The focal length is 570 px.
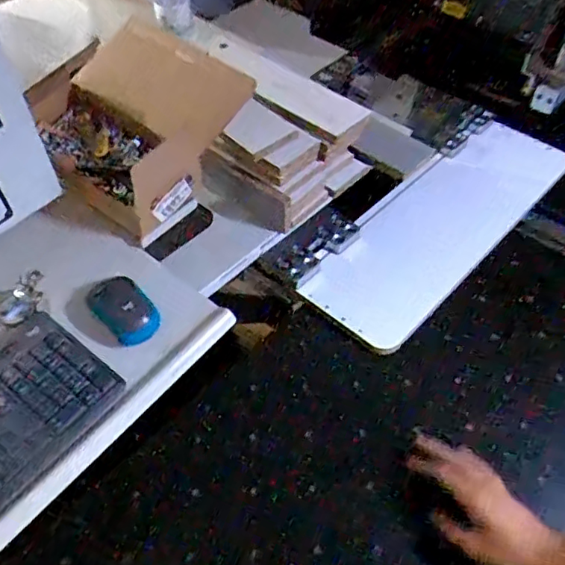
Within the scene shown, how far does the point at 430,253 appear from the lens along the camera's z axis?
106.5cm

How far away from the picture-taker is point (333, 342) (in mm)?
795

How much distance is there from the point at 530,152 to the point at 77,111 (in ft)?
2.609

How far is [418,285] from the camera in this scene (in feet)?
3.436

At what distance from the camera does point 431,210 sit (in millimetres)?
1038

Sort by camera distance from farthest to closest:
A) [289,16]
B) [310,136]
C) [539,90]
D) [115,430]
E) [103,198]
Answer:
[289,16] → [539,90] → [310,136] → [103,198] → [115,430]

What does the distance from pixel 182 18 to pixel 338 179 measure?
1.643 ft

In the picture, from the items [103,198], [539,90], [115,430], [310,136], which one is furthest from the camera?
[539,90]

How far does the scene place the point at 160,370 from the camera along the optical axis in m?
0.615

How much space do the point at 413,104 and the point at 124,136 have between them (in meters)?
0.678

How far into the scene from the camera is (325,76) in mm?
1264

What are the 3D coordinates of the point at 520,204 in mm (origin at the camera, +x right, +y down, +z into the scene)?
(458, -151, 1091)

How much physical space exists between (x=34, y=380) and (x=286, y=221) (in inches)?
15.18

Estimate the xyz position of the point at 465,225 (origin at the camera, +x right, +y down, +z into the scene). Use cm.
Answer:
(35.5, -11.2, 110.0)

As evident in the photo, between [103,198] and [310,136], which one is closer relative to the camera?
[103,198]

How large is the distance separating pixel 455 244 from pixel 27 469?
837 mm

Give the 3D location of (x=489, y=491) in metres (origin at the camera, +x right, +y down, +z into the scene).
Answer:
(0.237, 0.240, 0.647)

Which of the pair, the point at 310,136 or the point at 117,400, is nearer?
the point at 117,400

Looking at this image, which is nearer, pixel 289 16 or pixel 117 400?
pixel 117 400

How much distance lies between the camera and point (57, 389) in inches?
22.86

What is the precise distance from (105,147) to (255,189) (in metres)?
0.205

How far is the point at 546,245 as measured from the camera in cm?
95.7

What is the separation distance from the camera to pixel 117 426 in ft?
1.931
